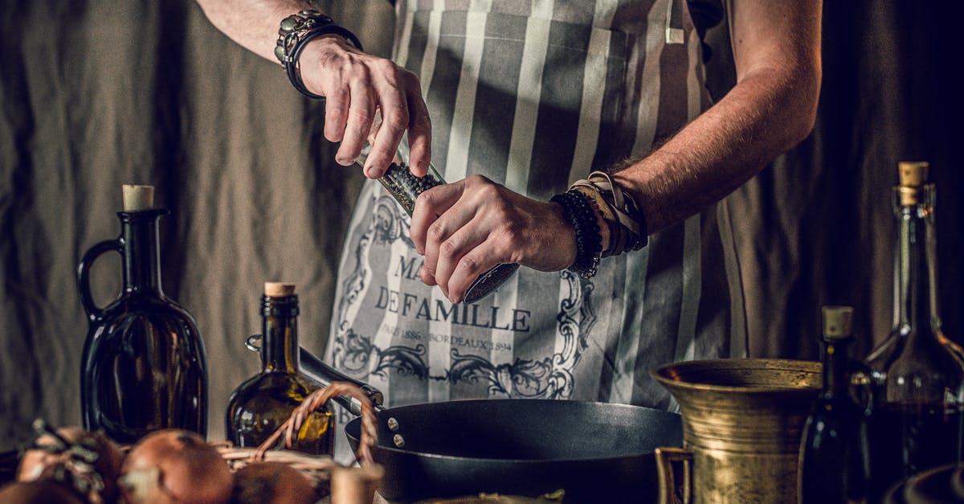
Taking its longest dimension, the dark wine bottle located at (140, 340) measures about 216mm.
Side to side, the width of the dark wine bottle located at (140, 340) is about 101mm.
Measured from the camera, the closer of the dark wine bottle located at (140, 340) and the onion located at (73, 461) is the onion.
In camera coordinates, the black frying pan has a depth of 1238mm.
